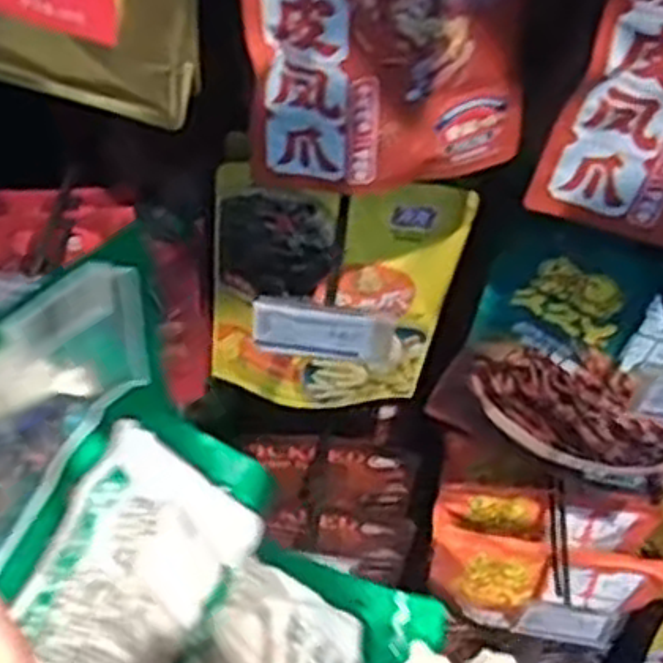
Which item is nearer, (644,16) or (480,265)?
(644,16)

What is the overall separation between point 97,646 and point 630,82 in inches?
15.58

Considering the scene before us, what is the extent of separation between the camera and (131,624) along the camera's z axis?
31.5 centimetres

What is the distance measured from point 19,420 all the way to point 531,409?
55.9 cm

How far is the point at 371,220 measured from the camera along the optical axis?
727mm

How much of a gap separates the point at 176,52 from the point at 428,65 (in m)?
0.14

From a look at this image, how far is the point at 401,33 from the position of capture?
524mm

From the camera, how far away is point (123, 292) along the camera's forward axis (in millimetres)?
334

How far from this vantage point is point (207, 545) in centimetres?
35.2

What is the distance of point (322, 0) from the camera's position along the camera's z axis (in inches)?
19.95

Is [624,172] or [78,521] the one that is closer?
[78,521]

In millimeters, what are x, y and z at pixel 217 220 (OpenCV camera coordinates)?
(-83, -81, 731)

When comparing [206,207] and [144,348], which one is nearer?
[144,348]

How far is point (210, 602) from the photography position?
1.111ft

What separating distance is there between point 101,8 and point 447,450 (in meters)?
0.60

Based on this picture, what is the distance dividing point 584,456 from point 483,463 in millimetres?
171

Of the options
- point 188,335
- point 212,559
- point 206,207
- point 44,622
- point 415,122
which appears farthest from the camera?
point 188,335

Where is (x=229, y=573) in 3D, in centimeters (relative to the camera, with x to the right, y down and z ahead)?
(-3.6, 8.5, 35.2)

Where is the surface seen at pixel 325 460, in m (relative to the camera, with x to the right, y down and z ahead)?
(-0.006, 0.120, 0.946)

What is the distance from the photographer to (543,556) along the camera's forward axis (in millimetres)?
913

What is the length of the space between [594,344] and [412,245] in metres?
0.15

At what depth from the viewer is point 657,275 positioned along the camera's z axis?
676 millimetres

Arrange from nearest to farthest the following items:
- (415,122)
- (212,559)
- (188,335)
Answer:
(212,559) → (415,122) → (188,335)
